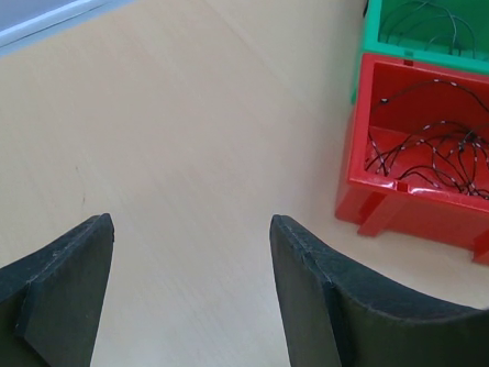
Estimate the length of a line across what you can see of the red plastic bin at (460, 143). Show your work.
Real size: about 12.9 cm
Edges: (442, 241), (473, 74)
Size in the image = sqrt((473 - 442)^2 + (241 - 74)^2) = 170 px
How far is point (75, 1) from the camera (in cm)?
48.1
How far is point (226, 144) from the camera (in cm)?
38.7
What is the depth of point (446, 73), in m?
0.324
